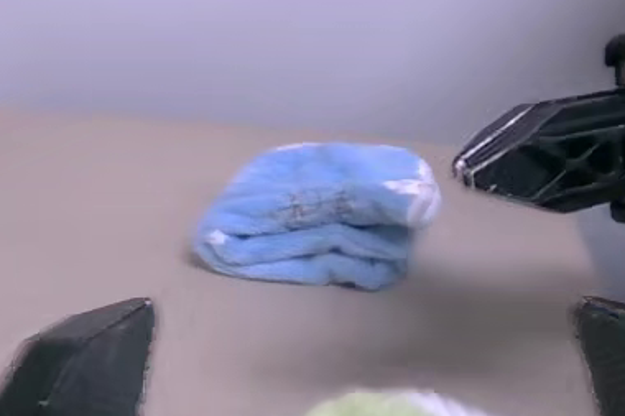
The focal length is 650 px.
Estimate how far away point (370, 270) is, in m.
0.388
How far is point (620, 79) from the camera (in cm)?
19.5
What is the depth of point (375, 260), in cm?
39.3
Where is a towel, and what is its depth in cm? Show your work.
Location: (314, 212)
Opposite edges: (212, 204), (430, 221)
Size in pixels = sqrt((430 - 212)^2 + (221 - 204)^2) = 219 px
Real size: about 13.1 cm
Depth = focal length * real size / size in pixels = 650 * 13.1 / 219 = 38.9 cm
